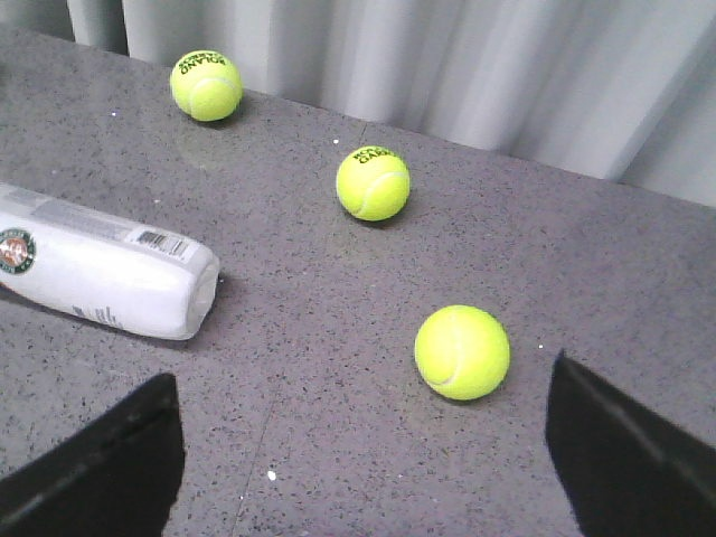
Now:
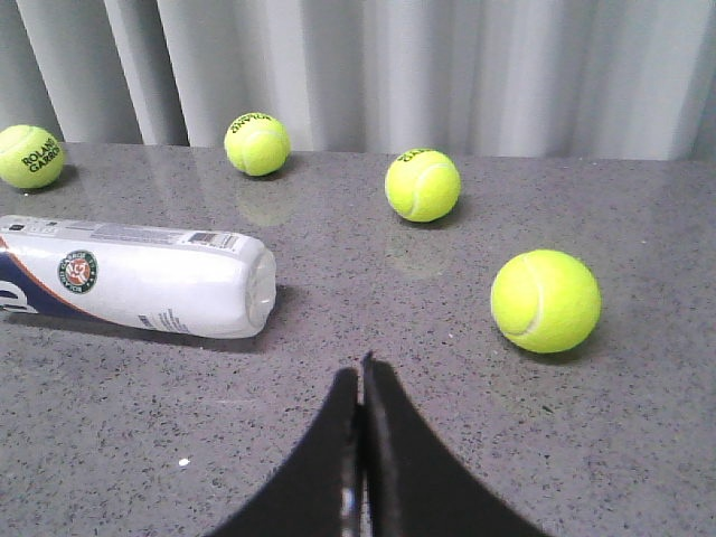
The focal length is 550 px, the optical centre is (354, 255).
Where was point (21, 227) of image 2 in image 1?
out of view
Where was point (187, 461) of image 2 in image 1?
hidden
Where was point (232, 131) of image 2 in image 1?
[180, 71]
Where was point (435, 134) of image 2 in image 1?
[395, 103]
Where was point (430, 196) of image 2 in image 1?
[378, 204]
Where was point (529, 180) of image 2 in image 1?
[475, 180]
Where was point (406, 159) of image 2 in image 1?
[362, 160]
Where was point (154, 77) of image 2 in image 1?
out of view
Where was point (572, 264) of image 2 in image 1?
[494, 330]
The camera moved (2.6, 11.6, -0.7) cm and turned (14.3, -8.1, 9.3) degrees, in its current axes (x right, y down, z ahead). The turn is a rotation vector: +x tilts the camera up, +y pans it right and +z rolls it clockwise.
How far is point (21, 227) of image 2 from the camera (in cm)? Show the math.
Same point in image 1: out of view, so can't triangulate
Estimated depth ~ 39.6 cm
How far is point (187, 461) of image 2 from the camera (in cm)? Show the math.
Same point in image 1: hidden, so can't triangulate
Estimated depth ~ 31.3 cm
